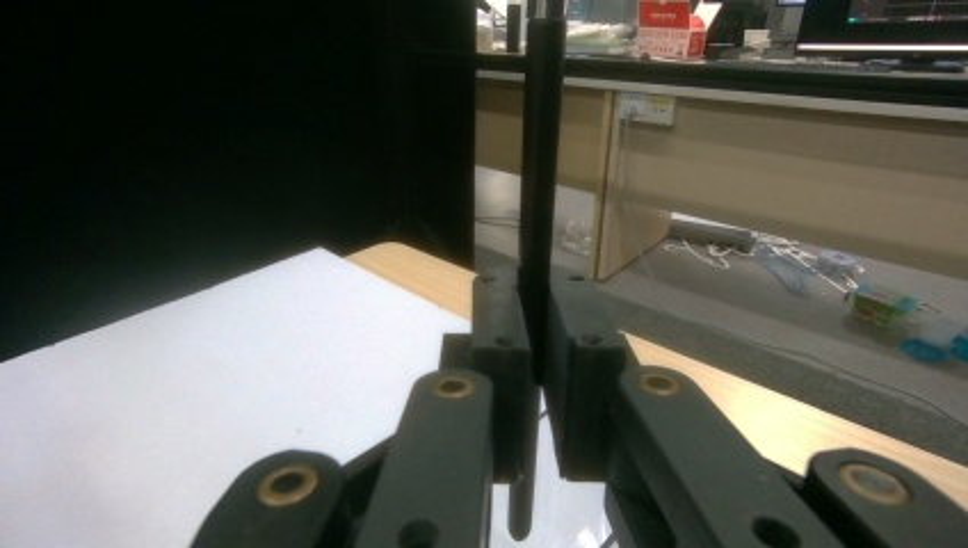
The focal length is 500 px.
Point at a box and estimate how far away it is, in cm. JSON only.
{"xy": [670, 28], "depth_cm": 154.6}
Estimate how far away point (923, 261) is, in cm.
119.0
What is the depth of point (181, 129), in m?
0.774
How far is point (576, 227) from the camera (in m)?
1.957
